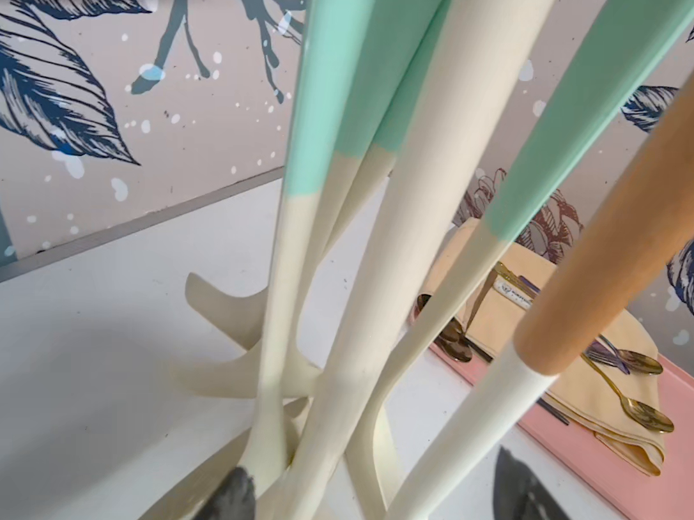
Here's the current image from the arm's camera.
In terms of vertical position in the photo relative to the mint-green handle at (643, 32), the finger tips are further down.
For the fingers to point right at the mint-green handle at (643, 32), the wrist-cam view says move up.
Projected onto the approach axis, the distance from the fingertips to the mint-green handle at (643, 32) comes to 41mm.
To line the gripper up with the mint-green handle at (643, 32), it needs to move 59mm right.
